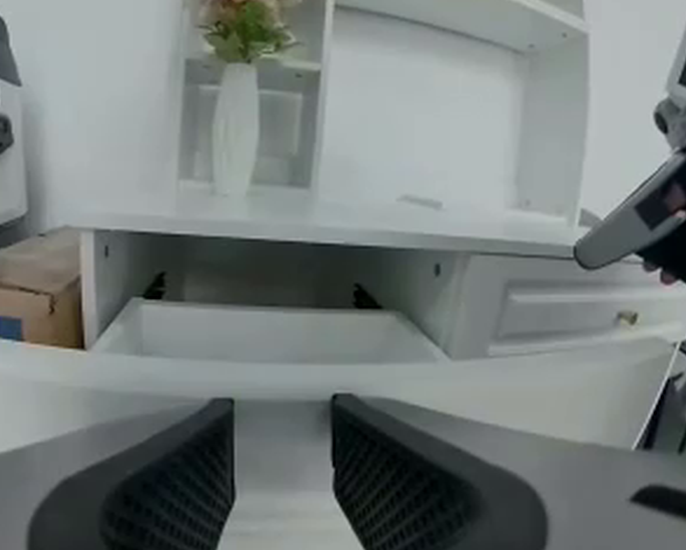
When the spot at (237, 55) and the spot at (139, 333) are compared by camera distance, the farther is the spot at (237, 55).
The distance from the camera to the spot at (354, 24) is 794 mm.
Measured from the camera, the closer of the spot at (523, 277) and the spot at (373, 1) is the spot at (523, 277).
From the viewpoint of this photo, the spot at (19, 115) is 504 mm away.
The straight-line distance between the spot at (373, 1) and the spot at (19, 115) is 873 mm.
